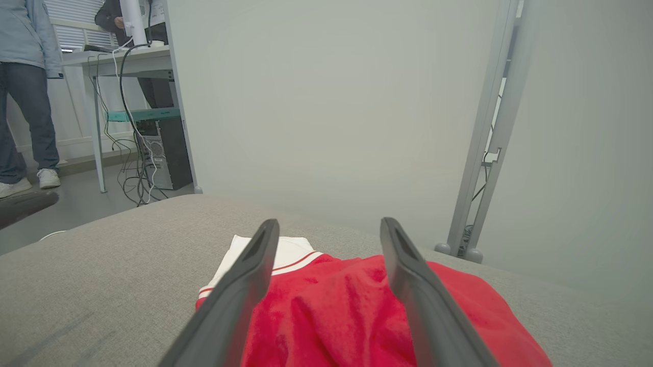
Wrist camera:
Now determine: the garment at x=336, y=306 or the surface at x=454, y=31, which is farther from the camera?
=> Out of the garment at x=336, y=306 and the surface at x=454, y=31, the one further from the camera is the surface at x=454, y=31.
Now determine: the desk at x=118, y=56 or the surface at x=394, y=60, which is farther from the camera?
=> Out of the desk at x=118, y=56 and the surface at x=394, y=60, the one further from the camera is the desk at x=118, y=56.
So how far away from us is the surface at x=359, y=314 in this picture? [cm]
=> The surface at x=359, y=314 has a depth from the camera of 18.8 centimetres.
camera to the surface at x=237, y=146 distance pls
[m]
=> The surface at x=237, y=146 sits 0.889 metres from the camera.
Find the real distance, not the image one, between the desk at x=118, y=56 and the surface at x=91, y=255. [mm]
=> In the real scene, the desk at x=118, y=56 and the surface at x=91, y=255 are separated by 1095 millimetres, point to point.
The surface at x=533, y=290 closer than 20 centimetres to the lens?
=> nope
